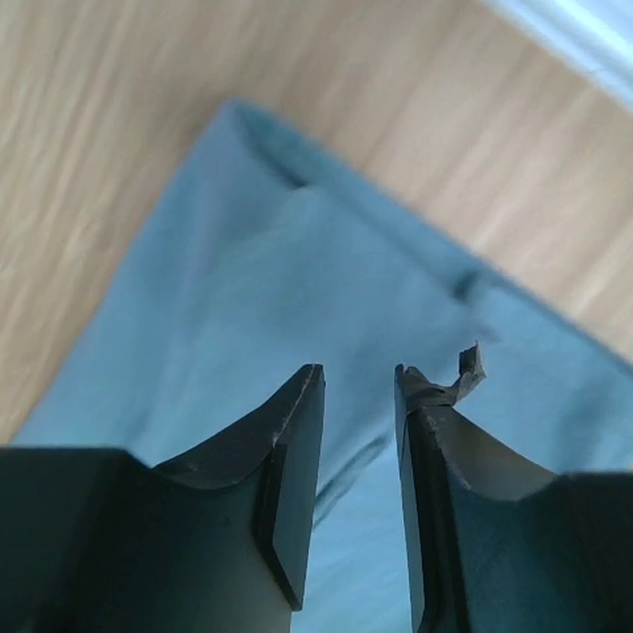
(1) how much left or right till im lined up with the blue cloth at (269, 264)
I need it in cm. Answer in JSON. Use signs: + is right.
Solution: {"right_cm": -3.6}
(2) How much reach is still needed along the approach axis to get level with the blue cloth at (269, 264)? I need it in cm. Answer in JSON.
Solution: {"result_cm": 6.6}
